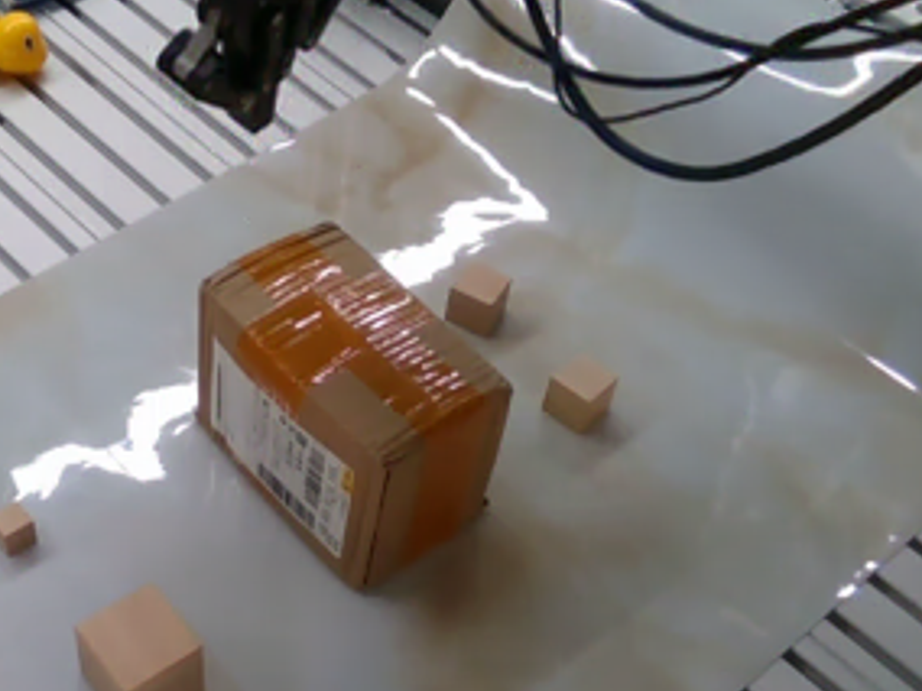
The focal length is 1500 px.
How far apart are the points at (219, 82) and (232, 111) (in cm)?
7.0
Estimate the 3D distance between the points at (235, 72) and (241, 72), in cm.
0.4
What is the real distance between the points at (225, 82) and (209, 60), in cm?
1.8
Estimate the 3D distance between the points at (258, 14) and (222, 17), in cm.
2.4
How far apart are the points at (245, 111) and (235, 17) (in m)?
0.094
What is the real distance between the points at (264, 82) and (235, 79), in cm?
2.0
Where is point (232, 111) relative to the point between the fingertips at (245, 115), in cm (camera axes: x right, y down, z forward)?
-0.7, 0.2, -1.5
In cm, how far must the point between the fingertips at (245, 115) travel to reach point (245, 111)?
2.3
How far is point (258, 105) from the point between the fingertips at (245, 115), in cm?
2.8
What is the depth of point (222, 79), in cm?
70.3
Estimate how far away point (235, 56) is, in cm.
73.9
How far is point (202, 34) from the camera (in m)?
0.679
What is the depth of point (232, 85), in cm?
71.6
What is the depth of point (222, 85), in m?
0.707
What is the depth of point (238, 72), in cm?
73.2
